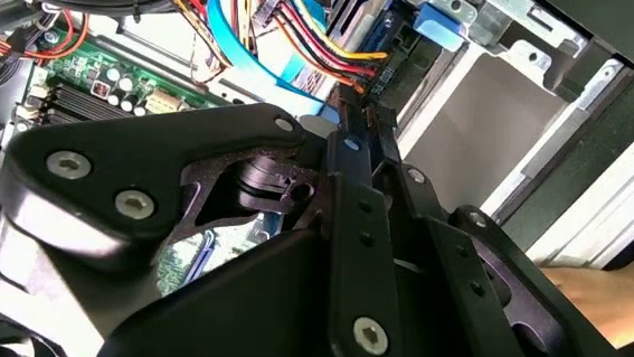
### Does the left half of the photo contain more or less of the blue clip than the right half?
Less.

### Because of the blue clip, which side of the frame is the safe lane, right or left?
Left.

